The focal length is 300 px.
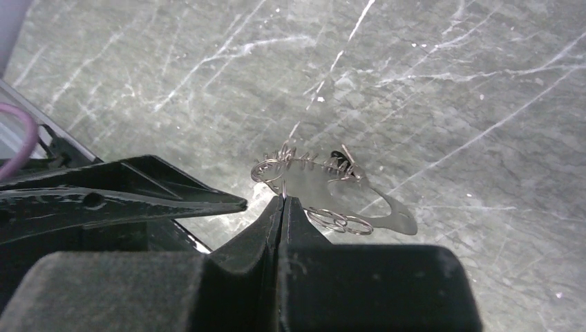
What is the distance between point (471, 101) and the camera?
0.33m

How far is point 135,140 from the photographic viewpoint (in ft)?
1.47

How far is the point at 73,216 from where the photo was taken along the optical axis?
0.462ft

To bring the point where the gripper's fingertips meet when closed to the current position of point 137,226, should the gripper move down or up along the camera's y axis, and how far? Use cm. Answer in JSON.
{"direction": "down", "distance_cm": 2.3}

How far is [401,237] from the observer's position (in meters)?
0.35

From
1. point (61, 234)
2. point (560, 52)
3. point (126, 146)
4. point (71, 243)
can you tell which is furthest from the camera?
point (126, 146)

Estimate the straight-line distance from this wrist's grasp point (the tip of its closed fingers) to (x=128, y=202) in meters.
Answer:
0.08

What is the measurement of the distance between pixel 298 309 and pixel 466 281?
0.02 meters

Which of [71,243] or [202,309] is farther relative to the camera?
[71,243]

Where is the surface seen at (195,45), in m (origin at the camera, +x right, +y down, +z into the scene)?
(-0.142, -0.165, 0.414)

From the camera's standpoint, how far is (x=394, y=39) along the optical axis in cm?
34.4

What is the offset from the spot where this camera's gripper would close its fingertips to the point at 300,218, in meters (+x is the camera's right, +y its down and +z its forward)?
(0.007, 0.001, -0.042)

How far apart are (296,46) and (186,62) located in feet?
0.53

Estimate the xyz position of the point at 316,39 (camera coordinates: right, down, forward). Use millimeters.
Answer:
(23, -154, 368)

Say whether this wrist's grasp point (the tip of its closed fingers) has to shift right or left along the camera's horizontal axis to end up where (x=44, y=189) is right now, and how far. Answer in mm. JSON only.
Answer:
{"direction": "left", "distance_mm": 113}

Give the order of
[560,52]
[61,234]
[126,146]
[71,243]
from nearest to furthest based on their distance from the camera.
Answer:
[61,234] < [71,243] < [560,52] < [126,146]

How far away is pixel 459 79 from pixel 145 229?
33.8cm

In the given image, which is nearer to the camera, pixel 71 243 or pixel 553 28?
pixel 71 243

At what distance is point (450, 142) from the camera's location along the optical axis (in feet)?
1.09

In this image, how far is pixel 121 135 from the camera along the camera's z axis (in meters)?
0.46

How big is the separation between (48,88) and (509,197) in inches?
27.01

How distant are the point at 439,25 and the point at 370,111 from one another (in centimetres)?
11.8

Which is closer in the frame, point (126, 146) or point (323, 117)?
point (323, 117)

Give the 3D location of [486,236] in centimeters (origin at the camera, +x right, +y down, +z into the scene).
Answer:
(20.8, 8.0, 32.8)

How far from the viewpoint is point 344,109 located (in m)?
0.36

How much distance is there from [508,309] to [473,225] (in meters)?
0.10

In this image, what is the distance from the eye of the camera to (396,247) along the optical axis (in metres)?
0.03
